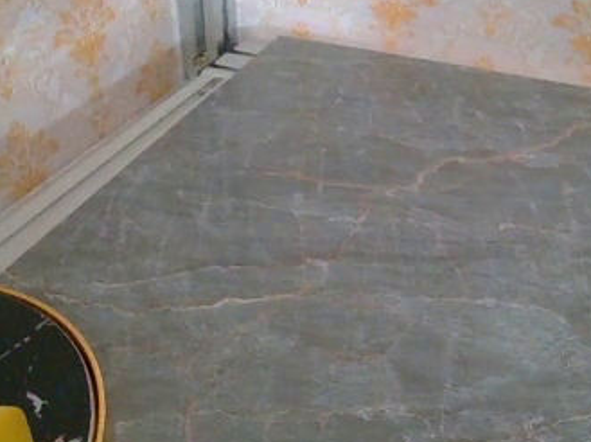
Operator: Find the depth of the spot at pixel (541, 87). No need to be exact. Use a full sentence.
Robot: Seen from the camera, the spot at pixel (541, 87) lies at a depth of 451 millimetres.
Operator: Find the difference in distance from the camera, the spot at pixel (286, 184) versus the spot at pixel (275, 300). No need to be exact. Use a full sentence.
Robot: Relative to the spot at pixel (275, 300), the spot at pixel (286, 184) is further back by 70 millimetres.
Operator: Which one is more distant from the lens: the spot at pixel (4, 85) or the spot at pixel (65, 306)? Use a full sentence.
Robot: Given the spot at pixel (4, 85) and the spot at pixel (65, 306), the farther one from the lens is the spot at pixel (4, 85).
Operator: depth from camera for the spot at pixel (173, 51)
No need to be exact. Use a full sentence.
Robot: The spot at pixel (173, 51) is at a depth of 546 millimetres.
